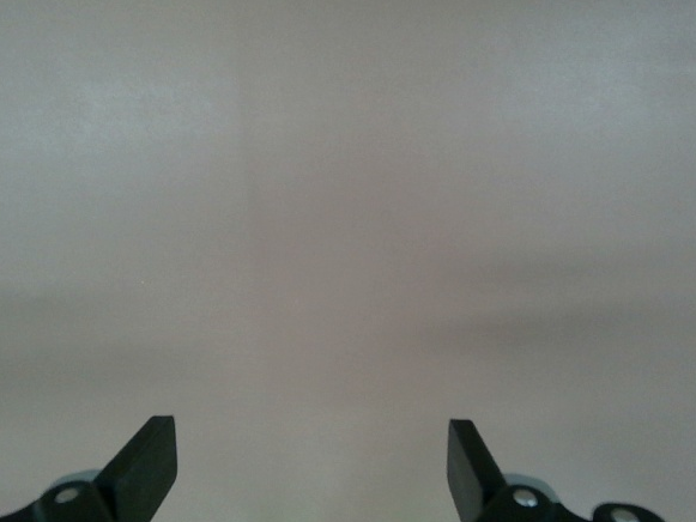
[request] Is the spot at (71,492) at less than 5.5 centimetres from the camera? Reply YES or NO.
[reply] NO
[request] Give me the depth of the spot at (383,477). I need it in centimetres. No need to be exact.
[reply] About 63 centimetres.
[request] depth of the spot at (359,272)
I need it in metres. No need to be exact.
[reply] Roughly 0.57 metres from the viewpoint.
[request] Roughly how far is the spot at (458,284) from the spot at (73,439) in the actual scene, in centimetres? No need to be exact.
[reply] Straight line: 54 centimetres.
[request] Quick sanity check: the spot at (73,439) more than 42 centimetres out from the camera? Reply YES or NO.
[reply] YES
